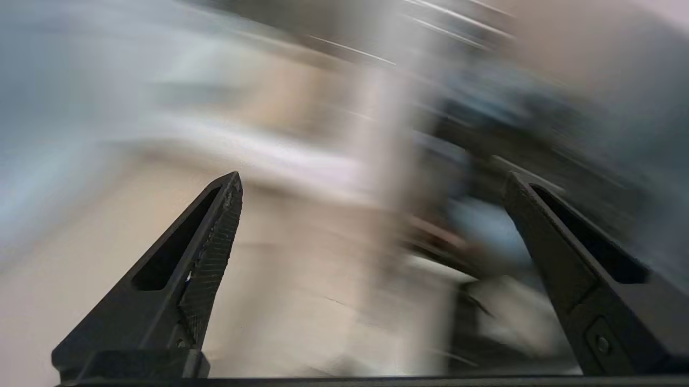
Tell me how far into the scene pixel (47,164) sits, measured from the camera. About 46.8 centimetres
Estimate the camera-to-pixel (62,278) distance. About 41.3 centimetres
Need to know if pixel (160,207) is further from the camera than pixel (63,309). Yes
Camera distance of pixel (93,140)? About 51.3 centimetres
